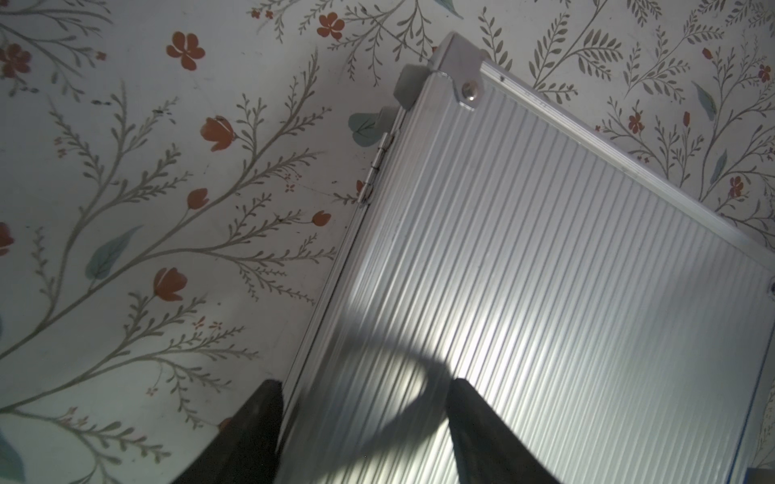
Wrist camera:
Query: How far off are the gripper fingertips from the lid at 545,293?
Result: It's 7.1 cm.
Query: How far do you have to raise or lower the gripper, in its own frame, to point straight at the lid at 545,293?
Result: Go 2.6 cm up.
